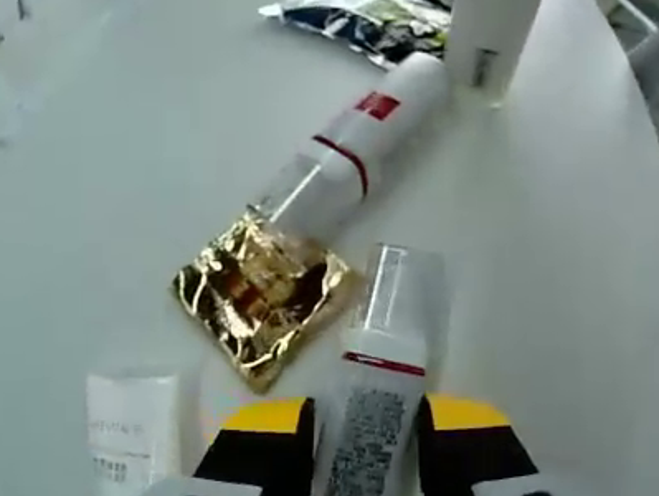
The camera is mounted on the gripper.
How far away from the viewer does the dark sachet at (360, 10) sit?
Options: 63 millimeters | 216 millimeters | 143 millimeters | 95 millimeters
216 millimeters

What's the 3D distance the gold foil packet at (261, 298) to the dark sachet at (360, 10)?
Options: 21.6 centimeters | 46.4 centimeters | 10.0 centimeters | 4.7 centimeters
21.6 centimeters

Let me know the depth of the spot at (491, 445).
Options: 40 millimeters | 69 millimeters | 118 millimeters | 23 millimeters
69 millimeters

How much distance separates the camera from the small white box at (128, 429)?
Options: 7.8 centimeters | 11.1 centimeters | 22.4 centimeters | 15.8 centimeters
11.1 centimeters

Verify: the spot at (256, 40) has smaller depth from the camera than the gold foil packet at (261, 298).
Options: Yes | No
No

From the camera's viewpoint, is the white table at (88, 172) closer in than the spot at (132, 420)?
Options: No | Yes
No

